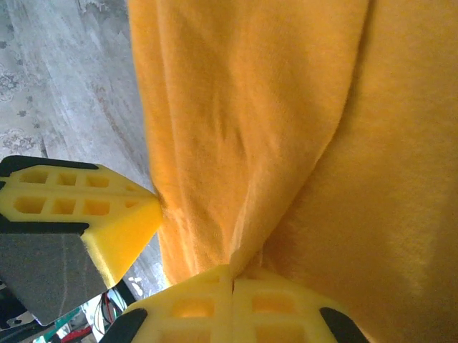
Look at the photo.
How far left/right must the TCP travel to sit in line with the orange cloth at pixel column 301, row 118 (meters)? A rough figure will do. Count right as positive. 0.02
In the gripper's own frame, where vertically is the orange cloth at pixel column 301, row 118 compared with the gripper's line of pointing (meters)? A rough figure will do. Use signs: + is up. 0.05
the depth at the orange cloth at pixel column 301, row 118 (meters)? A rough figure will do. 0.07
